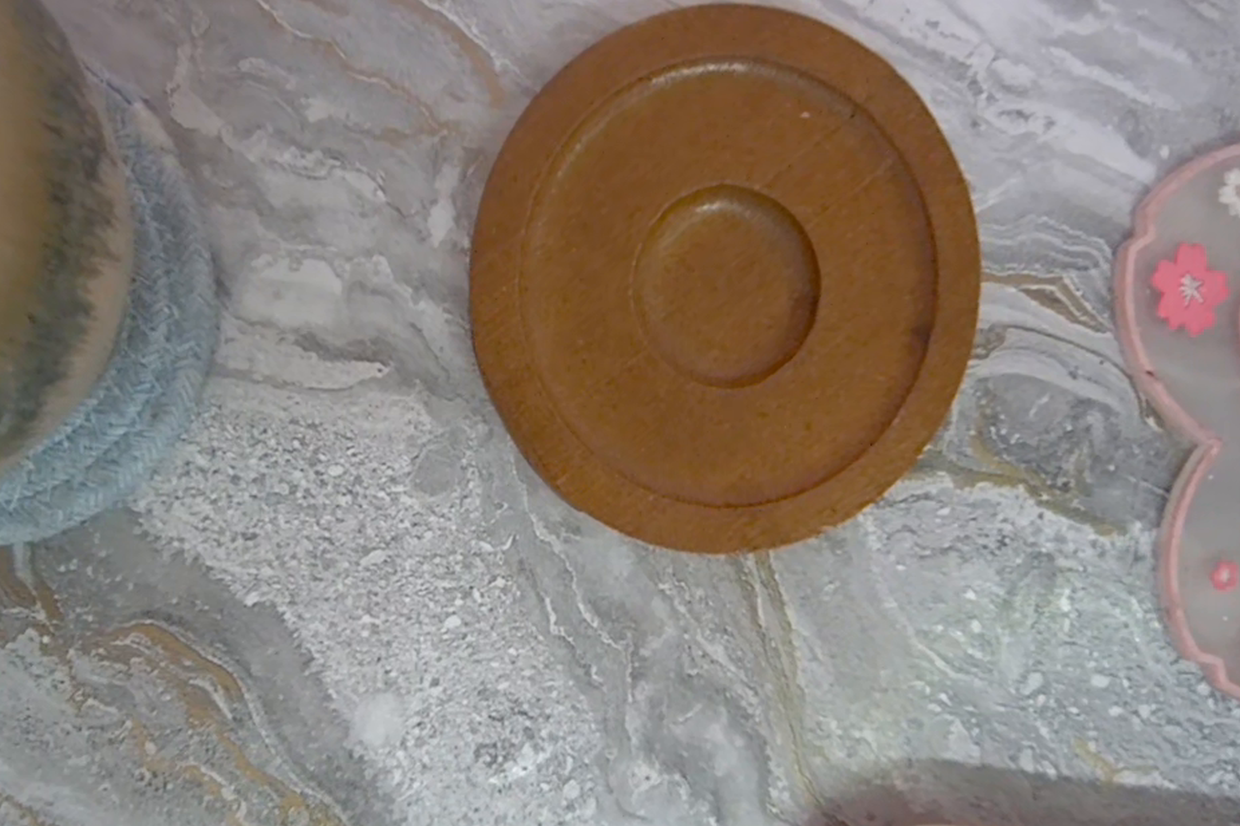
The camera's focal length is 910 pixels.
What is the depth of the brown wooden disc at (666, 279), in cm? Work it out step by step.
Actual size ≈ 10.8 cm
Opposite edges: (472, 279), (979, 279)
Size in the image = 979 - 472 = 507 px
Depth = focal length * actual size / size in the image = 910 * 10.8 / 507 = 19.4 cm
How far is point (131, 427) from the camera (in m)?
0.197
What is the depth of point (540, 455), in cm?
19.4
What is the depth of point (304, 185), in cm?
20.2
